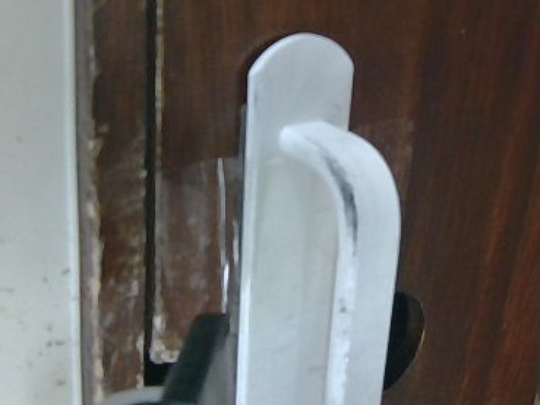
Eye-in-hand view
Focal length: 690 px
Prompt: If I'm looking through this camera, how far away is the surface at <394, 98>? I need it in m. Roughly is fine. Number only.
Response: 0.18

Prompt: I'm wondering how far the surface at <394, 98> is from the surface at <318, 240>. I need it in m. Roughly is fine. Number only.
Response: 0.04

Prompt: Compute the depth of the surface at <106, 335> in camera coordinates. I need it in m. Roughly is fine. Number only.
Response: 0.16

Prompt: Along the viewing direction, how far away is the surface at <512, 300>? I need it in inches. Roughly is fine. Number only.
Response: 10

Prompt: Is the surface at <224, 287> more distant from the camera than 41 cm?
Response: No.

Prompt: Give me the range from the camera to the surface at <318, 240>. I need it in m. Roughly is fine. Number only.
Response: 0.17

